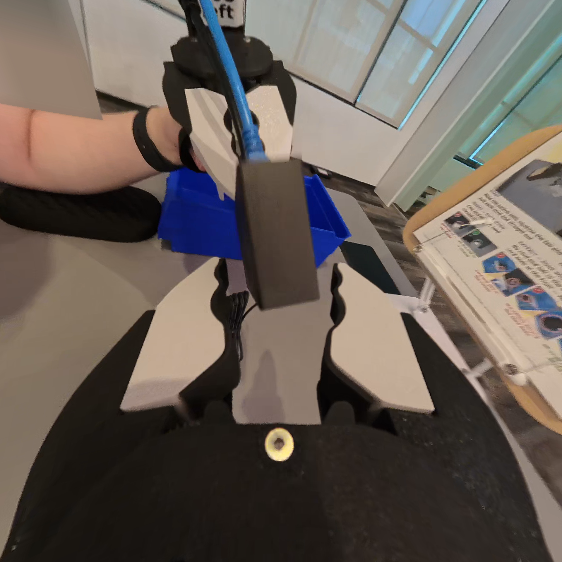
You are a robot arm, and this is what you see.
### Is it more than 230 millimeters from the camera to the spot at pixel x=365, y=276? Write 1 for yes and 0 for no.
1

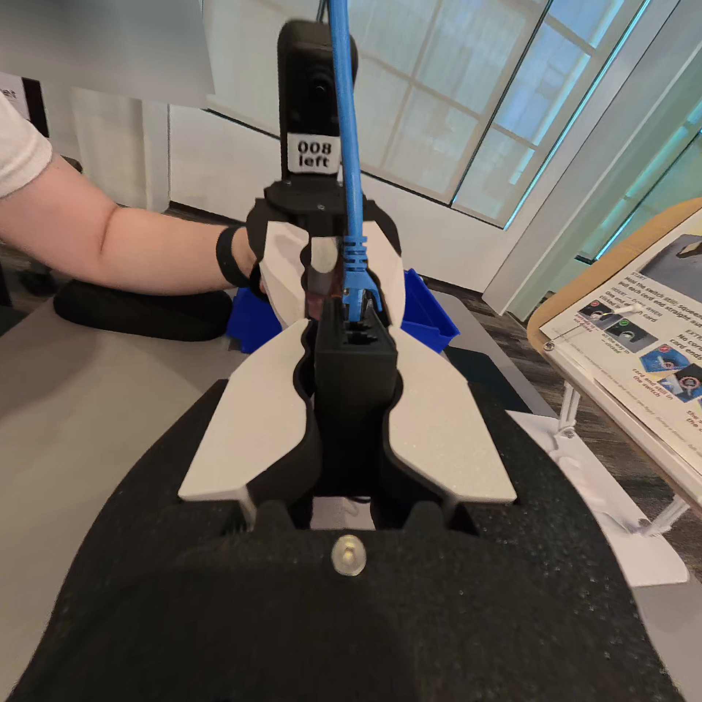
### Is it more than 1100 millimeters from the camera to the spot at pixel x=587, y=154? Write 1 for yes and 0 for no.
1

